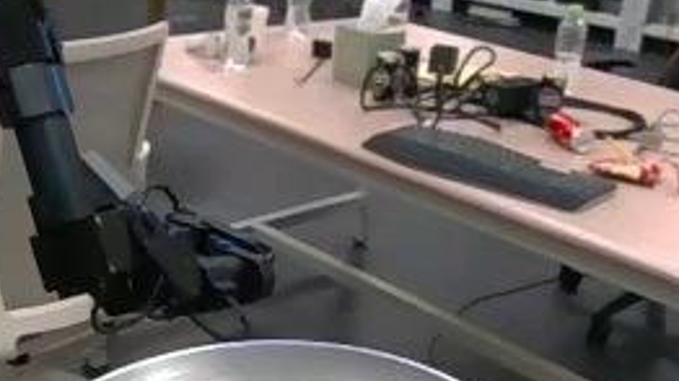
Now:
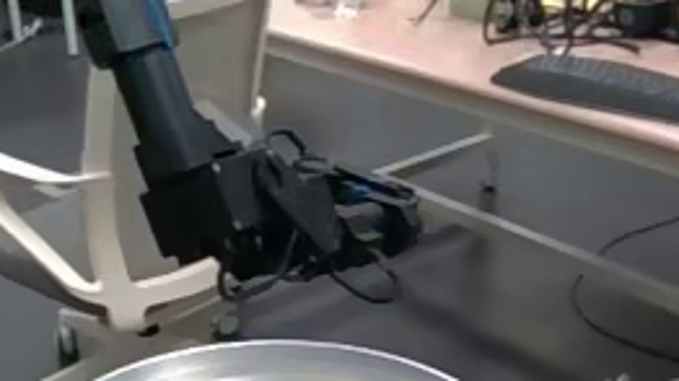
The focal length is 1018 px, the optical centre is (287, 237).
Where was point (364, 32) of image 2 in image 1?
[249, 88]
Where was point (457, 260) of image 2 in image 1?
[324, 309]
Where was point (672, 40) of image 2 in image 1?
[531, 121]
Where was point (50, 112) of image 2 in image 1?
out of view
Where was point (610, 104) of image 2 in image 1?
[468, 177]
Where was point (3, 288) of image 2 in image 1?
out of view
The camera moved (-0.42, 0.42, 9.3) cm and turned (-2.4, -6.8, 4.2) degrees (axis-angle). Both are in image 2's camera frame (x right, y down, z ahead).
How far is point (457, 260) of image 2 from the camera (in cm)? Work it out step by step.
Same point in image 1: (324, 309)
Lens distortion: small
Without the rotation = (324, 309) rotated by (2.4, 6.8, -4.2) degrees = (449, 259)
Shift in x = 449 - 457 = -8 px, too small to triangulate
Depth ≈ 286.6 cm
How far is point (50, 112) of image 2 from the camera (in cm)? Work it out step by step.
Same point in image 1: out of view, so can't triangulate
Depth ≈ 411.7 cm
